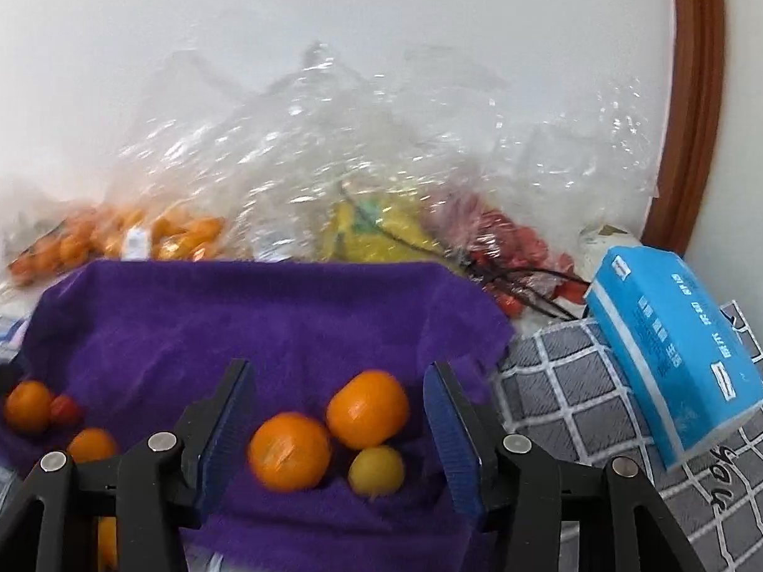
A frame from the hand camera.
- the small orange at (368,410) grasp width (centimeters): 4
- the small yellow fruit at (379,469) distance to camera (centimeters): 17
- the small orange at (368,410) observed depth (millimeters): 186
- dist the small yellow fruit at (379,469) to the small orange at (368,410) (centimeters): 3
